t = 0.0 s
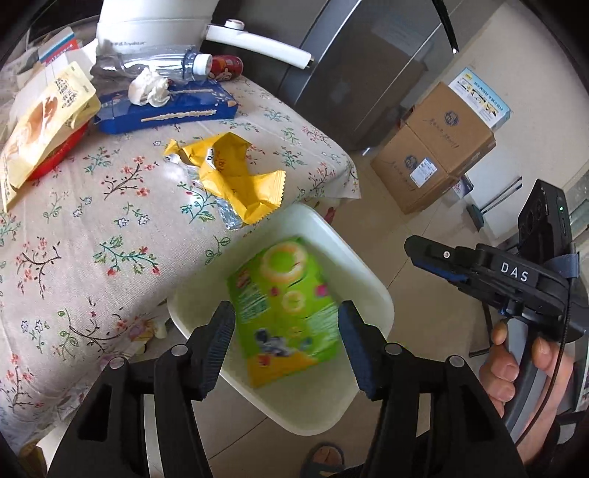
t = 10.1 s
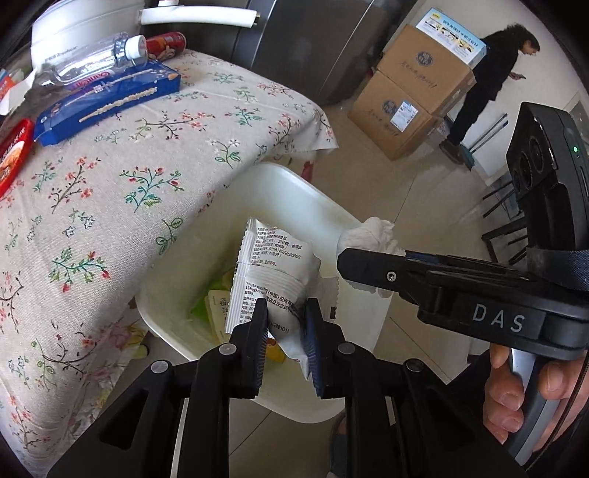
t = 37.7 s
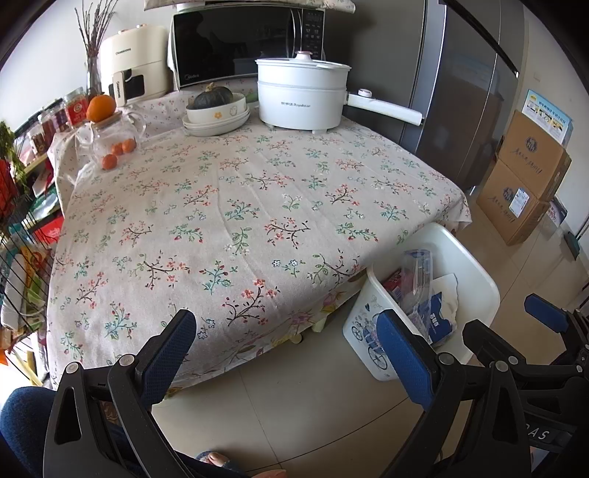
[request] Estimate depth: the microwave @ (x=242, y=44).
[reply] approx. 48.4cm
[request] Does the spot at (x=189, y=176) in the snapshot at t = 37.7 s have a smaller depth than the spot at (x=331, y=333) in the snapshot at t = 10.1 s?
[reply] no
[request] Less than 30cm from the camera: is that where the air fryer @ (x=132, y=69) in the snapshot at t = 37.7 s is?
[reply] no
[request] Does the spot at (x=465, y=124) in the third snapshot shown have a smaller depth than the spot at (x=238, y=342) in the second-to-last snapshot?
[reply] no
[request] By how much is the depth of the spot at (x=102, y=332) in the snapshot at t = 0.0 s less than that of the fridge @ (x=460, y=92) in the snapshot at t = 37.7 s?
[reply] 36.2cm
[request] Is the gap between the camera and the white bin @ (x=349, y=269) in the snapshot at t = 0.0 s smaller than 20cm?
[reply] no
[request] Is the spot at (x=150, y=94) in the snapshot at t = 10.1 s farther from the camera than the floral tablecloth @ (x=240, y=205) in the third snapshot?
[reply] no
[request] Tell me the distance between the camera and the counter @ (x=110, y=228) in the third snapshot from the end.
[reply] approx. 15.1cm
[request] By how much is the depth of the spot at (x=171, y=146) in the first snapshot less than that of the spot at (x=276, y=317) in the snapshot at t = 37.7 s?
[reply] 5.7cm
